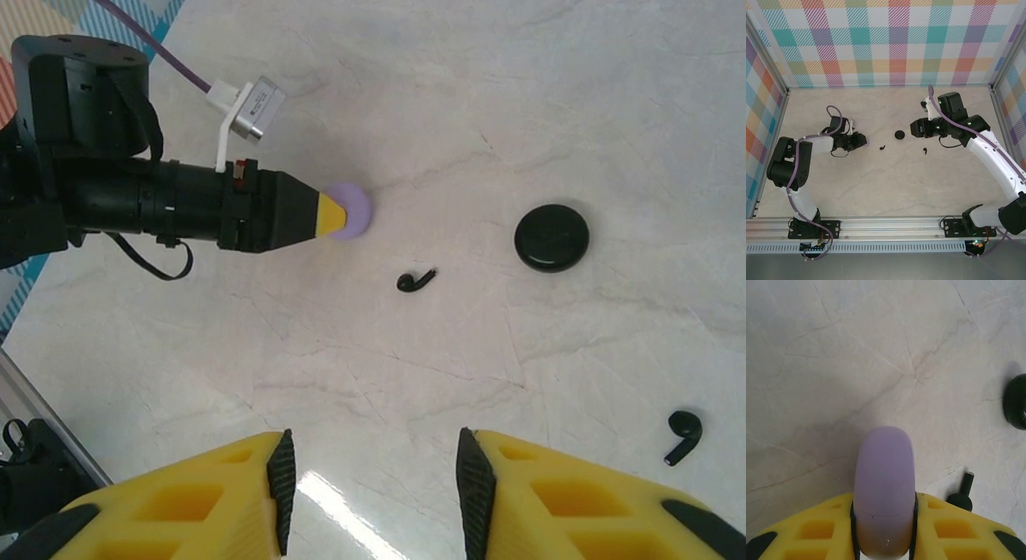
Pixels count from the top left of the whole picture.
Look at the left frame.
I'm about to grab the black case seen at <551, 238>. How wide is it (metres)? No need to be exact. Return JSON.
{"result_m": 0.05}
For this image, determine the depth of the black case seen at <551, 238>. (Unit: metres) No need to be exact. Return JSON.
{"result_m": 0.31}
